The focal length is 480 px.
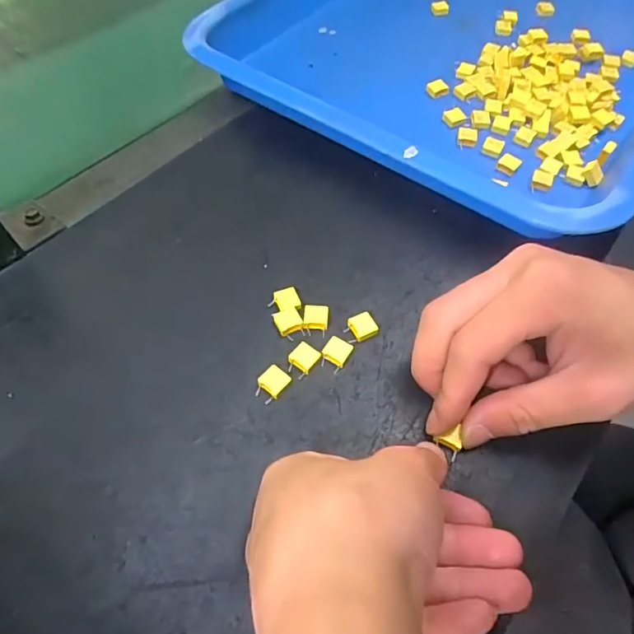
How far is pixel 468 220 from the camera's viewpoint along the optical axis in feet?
1.02

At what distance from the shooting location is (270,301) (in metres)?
0.27

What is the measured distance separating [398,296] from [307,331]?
0.06 meters

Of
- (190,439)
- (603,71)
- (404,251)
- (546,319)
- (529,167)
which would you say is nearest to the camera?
(546,319)

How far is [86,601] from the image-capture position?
0.640 ft

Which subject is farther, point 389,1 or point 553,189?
point 389,1

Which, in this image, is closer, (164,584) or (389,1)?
(164,584)

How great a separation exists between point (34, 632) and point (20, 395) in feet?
0.35

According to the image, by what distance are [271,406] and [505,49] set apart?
349 mm

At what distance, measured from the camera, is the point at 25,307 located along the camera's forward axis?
272mm

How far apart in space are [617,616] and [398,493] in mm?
258

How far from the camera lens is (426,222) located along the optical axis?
310mm

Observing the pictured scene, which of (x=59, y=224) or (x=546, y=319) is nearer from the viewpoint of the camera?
(x=546, y=319)

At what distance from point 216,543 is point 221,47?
379mm

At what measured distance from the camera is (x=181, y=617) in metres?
0.19

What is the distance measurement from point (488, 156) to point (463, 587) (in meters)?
0.27

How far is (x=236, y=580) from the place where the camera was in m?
0.20

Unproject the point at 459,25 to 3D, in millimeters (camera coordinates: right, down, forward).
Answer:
(173, -354, 580)

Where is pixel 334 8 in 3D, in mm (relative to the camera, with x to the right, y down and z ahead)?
(17, -295, 459)

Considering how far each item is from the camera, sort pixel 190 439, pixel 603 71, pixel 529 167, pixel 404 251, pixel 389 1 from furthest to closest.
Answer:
pixel 389 1 → pixel 603 71 → pixel 529 167 → pixel 404 251 → pixel 190 439

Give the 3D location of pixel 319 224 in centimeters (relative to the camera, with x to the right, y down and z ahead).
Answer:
(0.2, -5.8, 30.2)

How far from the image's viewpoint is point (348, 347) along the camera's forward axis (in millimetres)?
255

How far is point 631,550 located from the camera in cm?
32.9
